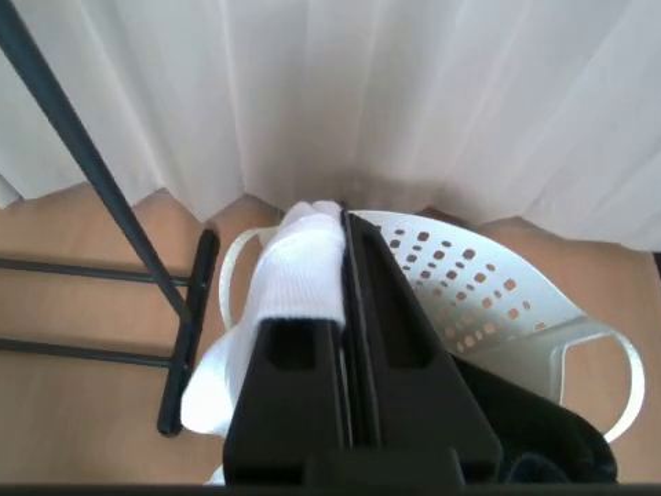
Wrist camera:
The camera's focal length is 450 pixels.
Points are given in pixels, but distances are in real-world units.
The estimated distance from the spot at pixel column 17, row 321 to the spot at pixel column 581, row 35 is 104.5 centimetres.
Measured in 3D, the distance from the spot at pixel column 305, row 126 to the spot at pixel column 24, row 236 is 68.3 centimetres.
From the viewpoint of this photo, the spot at pixel column 94, row 178 is 43.0 centimetres away.
From the camera's viewpoint, the farther of the spot at pixel column 24, row 236 and the spot at pixel column 588, row 29 is the spot at pixel column 24, row 236.
Of the spot at pixel column 305, row 126 and the spot at pixel column 581, row 35, the shallower in depth is the spot at pixel column 581, row 35.
The spot at pixel column 17, row 321 is at a depth of 83.7 centimetres.
